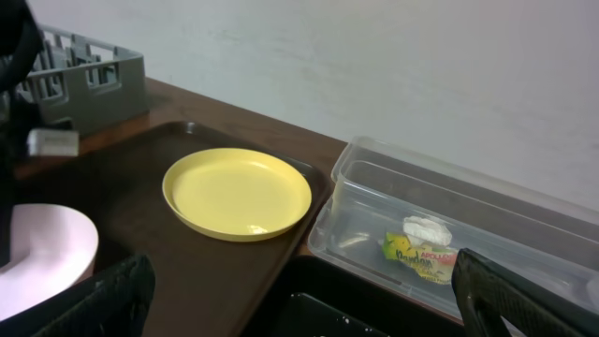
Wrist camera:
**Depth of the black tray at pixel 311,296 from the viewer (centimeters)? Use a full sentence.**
The black tray at pixel 311,296 lies at roughly 28.5 centimeters from the camera.

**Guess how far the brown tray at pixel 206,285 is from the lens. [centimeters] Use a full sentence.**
The estimated depth of the brown tray at pixel 206,285 from the camera is 27.6 centimeters.

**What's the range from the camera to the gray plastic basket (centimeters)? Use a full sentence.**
The camera is separated from the gray plastic basket by 45.4 centimeters.

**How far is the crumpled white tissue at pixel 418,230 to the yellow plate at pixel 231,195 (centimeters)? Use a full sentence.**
The crumpled white tissue at pixel 418,230 and the yellow plate at pixel 231,195 are 23.3 centimeters apart.

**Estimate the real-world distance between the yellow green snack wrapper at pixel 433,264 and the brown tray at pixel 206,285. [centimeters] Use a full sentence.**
The segment joining the yellow green snack wrapper at pixel 433,264 and the brown tray at pixel 206,285 has a length of 23.9 centimeters.

